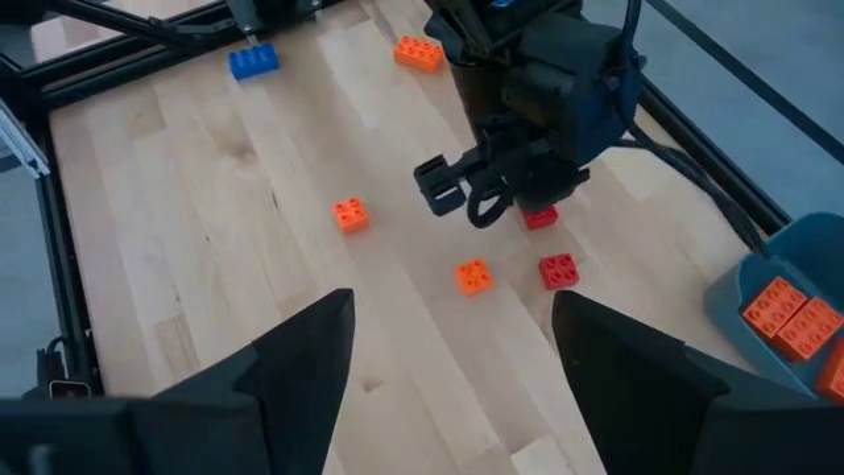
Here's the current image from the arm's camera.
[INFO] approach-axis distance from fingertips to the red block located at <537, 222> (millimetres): 365
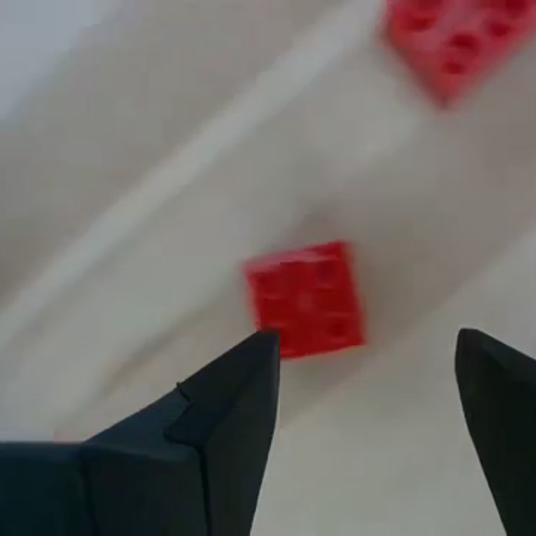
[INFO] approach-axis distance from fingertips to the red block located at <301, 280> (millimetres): 36
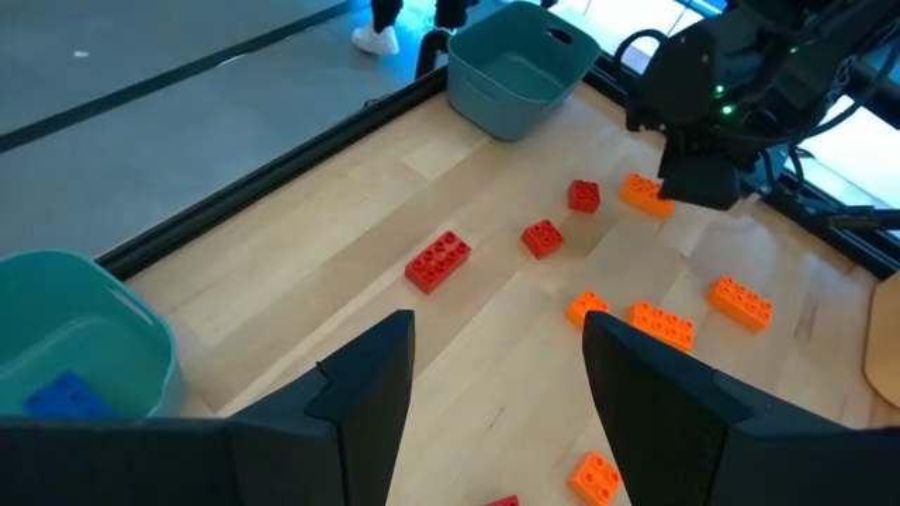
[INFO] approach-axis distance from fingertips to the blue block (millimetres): 163
